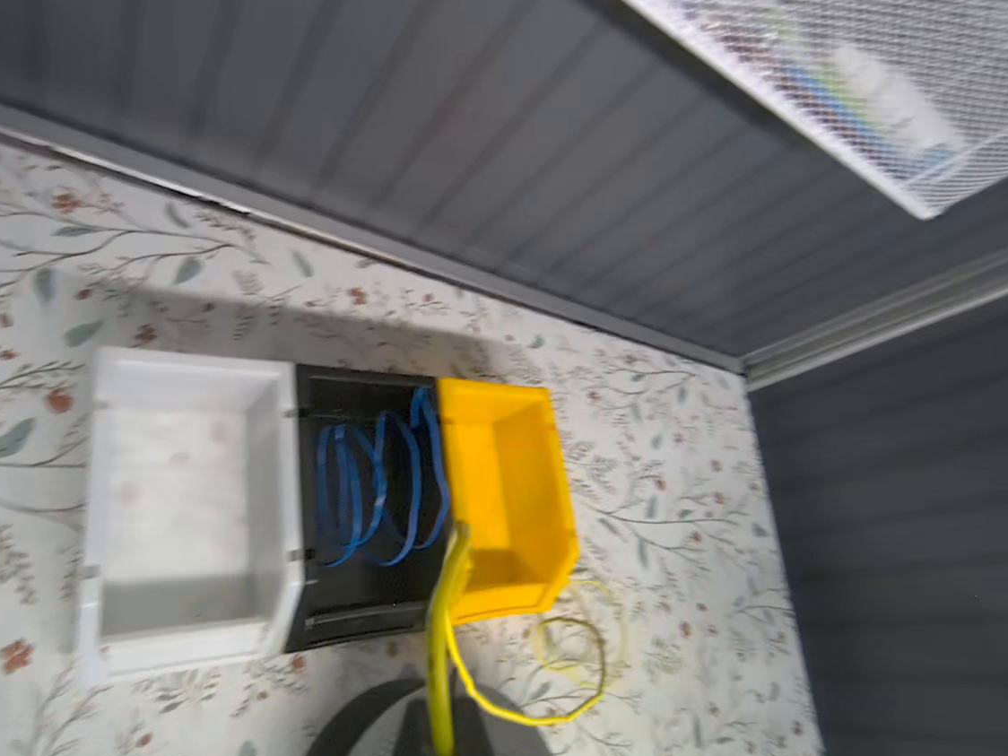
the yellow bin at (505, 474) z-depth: 58 centimeters.
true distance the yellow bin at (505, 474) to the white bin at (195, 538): 28 centimeters.
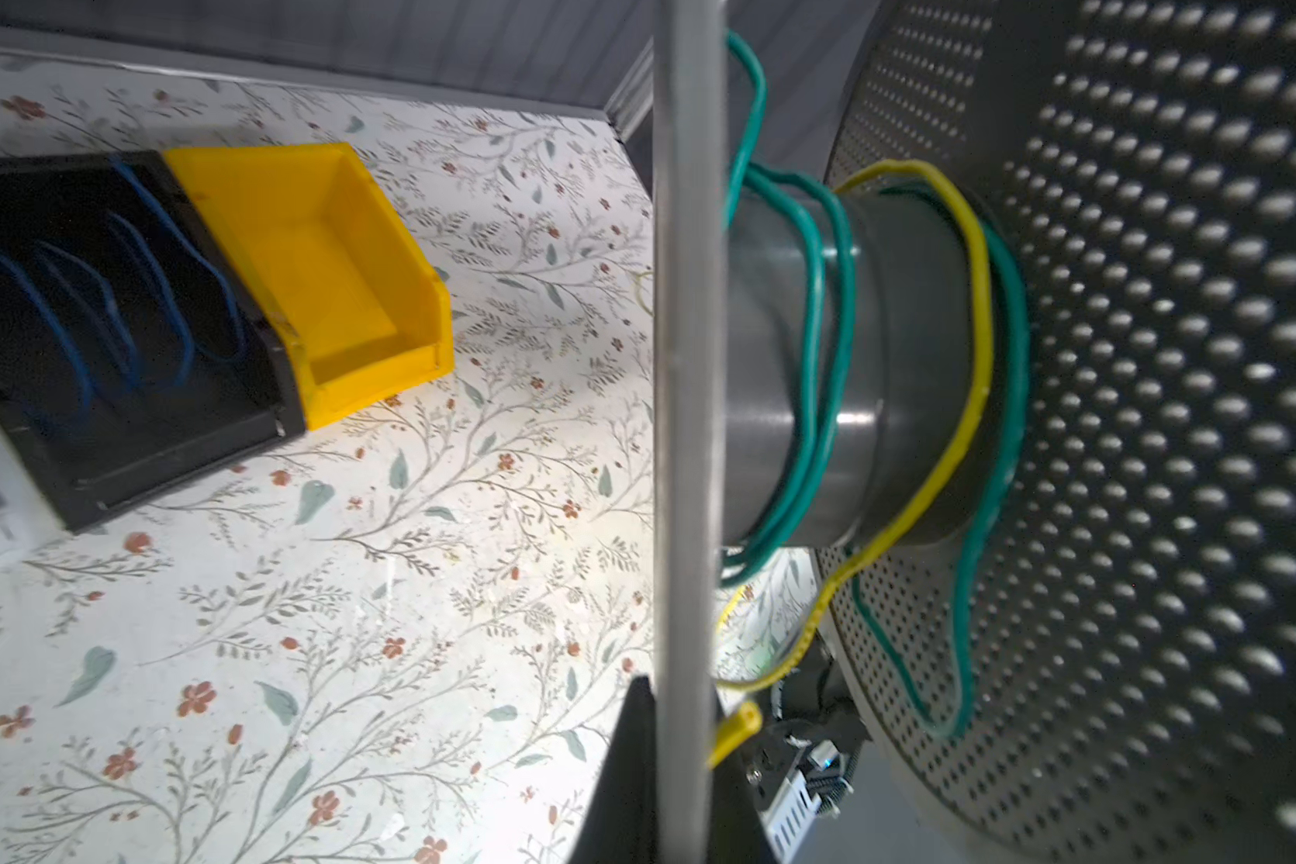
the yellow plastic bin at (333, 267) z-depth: 45 centimeters.
